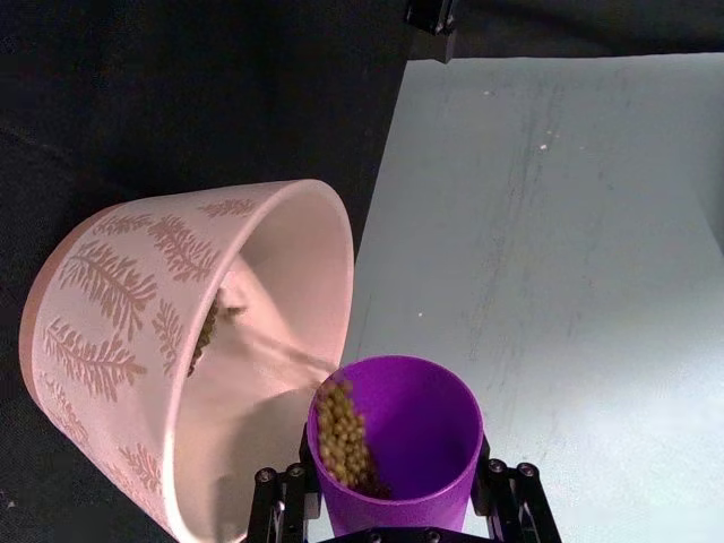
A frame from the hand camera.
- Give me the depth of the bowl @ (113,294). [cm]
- 13.0 cm.
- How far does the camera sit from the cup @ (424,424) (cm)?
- 16.8 cm.
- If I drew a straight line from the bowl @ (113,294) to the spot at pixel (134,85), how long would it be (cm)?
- 9.4 cm.
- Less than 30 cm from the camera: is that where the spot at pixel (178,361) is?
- Yes.
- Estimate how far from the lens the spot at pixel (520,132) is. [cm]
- 75.5 cm.
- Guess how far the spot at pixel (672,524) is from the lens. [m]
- 0.621 m.
